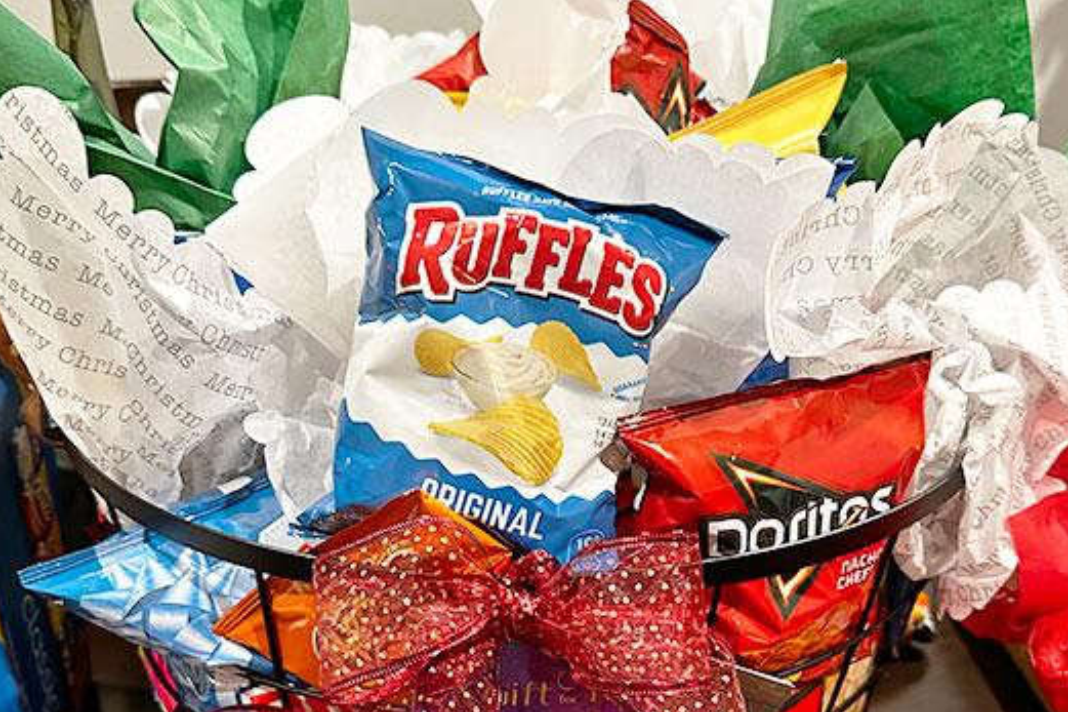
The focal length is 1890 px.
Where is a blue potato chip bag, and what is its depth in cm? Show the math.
Pixel: (503, 341)
Edges: (470, 518), (536, 185)
Size in pixels = sqrt((536 - 470)^2 + (518 - 185)^2) = 339 px
Actual size: about 14.5 cm
Depth = focal length * actual size / size in pixels = 1890 * 14.5 / 339 = 80.8 cm
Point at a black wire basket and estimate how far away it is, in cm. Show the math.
Pixel: (769, 698)
Edges: (74, 464), (874, 680)
Size in pixels = sqrt((874 - 74)^2 + (680 - 464)^2) = 829 px
Actual size: about 40.7 cm
Depth = focal length * actual size / size in pixels = 1890 * 40.7 / 829 = 92.8 cm
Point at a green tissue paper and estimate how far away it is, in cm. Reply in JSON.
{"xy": [911, 15], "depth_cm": 95.6}
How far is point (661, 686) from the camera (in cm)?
78.8
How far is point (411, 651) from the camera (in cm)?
78.2
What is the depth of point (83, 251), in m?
0.837
